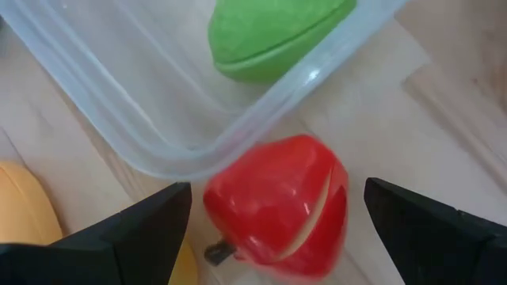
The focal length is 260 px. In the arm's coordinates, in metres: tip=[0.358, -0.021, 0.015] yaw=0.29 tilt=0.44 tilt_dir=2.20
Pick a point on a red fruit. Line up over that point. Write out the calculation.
Red fruit: pixel (277, 206)
Where the gripper would land: (279, 188)
Error right in the picture ~ 0.001 m
Error up in the picture ~ -0.003 m
Picture right, in the arm's axes = (cos(yaw), sin(yaw)) = (cos(0.29), sin(0.29)) = (0.958, 0.286)
Picture up, in the arm's axes = (-sin(yaw), cos(yaw)) = (-0.286, 0.958)
Move = error right * picture right + error up * picture up = 0.001 * (0.958, 0.286) + (-0.003) * (-0.286, 0.958) = (0.002, -0.003) m
New position = tip + move = (0.358, -0.021) + (0.002, -0.003) = (0.360, -0.024) m
Length of the move = sqrt(0.002**2 + (-0.003)**2) = 0.004 m
Already lined up (within 0.02 m)? 0.004 < 0.02, so yes
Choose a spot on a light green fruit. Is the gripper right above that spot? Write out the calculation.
Light green fruit: pixel (273, 32)
Where the gripper would land: (279, 188)
Error right in the picture ~ -0.001 m
Error up in the picture ~ 0.060 m
Picture right, in the arm's axes = (cos(yaw), sin(yaw)) = (cos(0.29), sin(0.29)) = (0.958, 0.286)
Picture up, in the arm's axes = (-sin(yaw), cos(yaw)) = (-0.286, 0.958)
Move = error right * picture right + error up * picture up = -0.001 * (0.958, 0.286) + 0.060 * (-0.286, 0.958) = (-0.018, 0.057) m
New position = tip + move = (0.358, -0.021) + (-0.018, 0.057) = (0.340, 0.036) m
Length of the move = sqrt((-0.018)**2 + 0.057**2) = 0.060 m
Lined up (within 0.02 m)? 0.060 >= 0.02, so no
